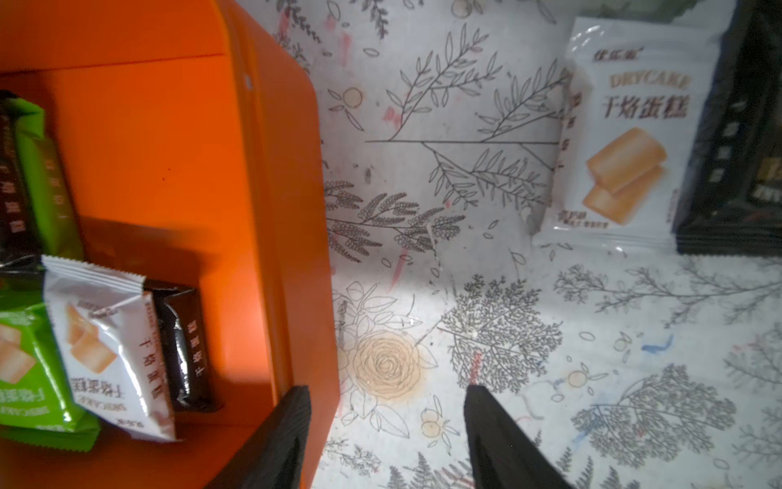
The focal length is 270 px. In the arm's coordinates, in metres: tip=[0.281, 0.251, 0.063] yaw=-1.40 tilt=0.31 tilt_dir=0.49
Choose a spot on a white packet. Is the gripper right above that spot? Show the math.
White packet: at (626, 144)
Where the gripper would land: (398, 331)
Offset right in the image: about 0.086 m
Offset up in the image: about 0.084 m
Image right, in the arm's axes = (cos(yaw), sin(yaw)) = (cos(-1.40), sin(-1.40)) = (0.170, -0.985)
Image up, in the arm's axes = (-sin(yaw), cos(yaw)) = (0.985, 0.170)
Move = offset right * image right + offset up * image up = 0.086 * (0.170, -0.985) + 0.084 * (0.985, 0.170) = (0.097, -0.070) m
New position = tip + move = (0.281, 0.251) + (0.097, -0.070) = (0.378, 0.181) m
Length of the move = sqrt(0.097^2 + (-0.070)^2) = 0.120 m
Lined up (within 0.02 m)? 0.120 >= 0.02, so no
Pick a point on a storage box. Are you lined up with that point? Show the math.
Storage box: at (169, 148)
Where the gripper would land: (398, 331)
Offset right in the image: about -0.112 m
Offset up in the image: about 0.086 m
Image right, in the arm's axes = (cos(yaw), sin(yaw)) = (cos(-1.40), sin(-1.40)) = (0.170, -0.985)
Image up, in the arm's axes = (-sin(yaw), cos(yaw)) = (0.985, 0.170)
Move = offset right * image right + offset up * image up = -0.112 * (0.170, -0.985) + 0.086 * (0.985, 0.170) = (0.066, 0.125) m
New position = tip + move = (0.281, 0.251) + (0.066, 0.125) = (0.347, 0.376) m
Length of the move = sqrt(0.066^2 + 0.125^2) = 0.141 m
Lined up (within 0.02 m)? 0.141 >= 0.02, so no
